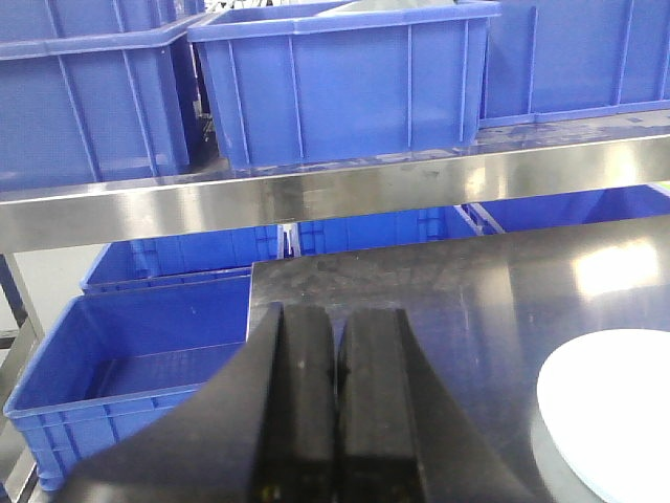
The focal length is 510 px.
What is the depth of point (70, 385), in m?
0.995
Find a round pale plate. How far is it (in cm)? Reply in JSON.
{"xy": [603, 385], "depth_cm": 38.7}
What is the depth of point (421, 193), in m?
0.594
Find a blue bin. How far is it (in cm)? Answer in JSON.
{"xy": [308, 88], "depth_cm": 60.0}
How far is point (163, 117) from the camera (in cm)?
58.4
